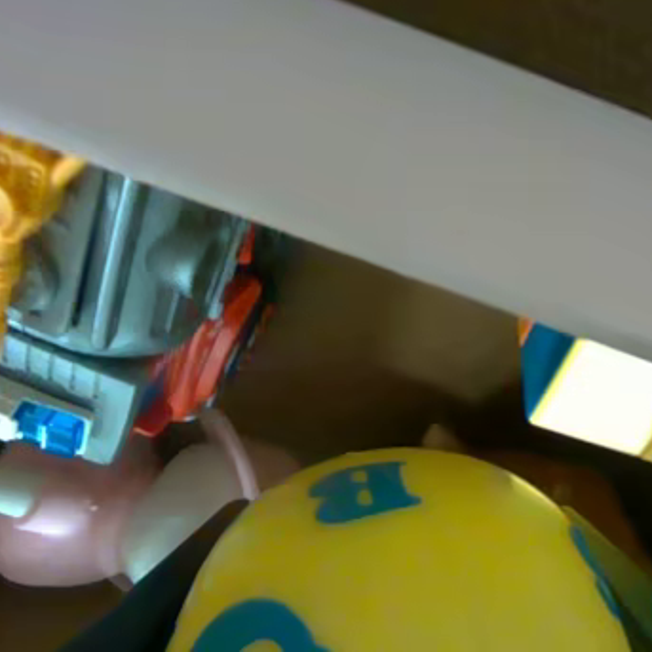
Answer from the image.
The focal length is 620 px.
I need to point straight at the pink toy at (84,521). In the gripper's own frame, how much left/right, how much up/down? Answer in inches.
left 3.3, down 1.9
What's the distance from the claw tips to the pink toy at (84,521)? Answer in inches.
4.3
